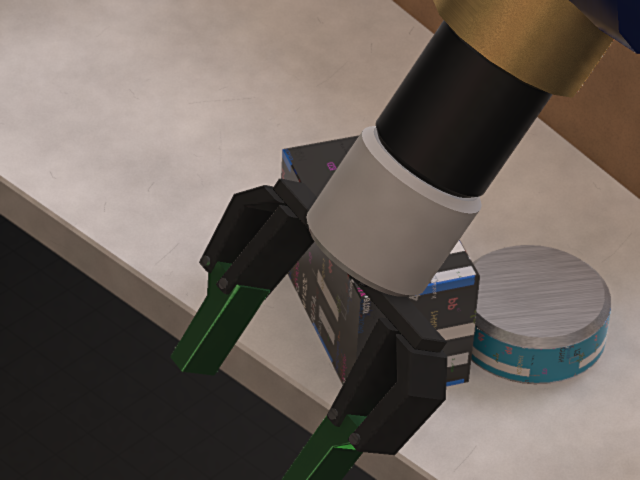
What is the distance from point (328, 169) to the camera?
1515 millimetres

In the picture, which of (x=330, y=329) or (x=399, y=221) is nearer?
(x=399, y=221)

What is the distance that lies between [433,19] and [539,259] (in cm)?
26.5

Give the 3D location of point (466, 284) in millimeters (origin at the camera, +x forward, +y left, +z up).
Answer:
(1454, -78, -24)

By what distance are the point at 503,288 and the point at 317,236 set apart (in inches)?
17.80

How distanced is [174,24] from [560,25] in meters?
0.751

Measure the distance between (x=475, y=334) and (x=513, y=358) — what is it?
2.5 cm

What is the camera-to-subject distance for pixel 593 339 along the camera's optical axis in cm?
149.7

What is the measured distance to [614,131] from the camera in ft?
5.340

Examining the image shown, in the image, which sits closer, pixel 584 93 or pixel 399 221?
pixel 399 221

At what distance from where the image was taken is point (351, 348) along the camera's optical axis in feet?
4.817

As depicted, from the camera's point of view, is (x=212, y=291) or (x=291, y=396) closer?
(x=212, y=291)

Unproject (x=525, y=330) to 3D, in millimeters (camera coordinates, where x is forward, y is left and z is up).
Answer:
(1487, -112, -49)

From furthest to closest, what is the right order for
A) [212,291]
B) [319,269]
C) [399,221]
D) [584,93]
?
[584,93] → [319,269] → [212,291] → [399,221]

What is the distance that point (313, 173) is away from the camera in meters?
1.512

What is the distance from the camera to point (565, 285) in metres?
1.517

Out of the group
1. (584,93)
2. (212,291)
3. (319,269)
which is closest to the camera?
(212,291)

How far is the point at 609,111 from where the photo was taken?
5.330 feet

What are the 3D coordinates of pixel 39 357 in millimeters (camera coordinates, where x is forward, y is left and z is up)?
(2723, 279, -117)

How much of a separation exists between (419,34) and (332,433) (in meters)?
0.704

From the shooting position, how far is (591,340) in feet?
4.908

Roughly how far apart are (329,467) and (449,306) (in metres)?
0.384

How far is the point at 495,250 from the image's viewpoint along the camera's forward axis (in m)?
1.538
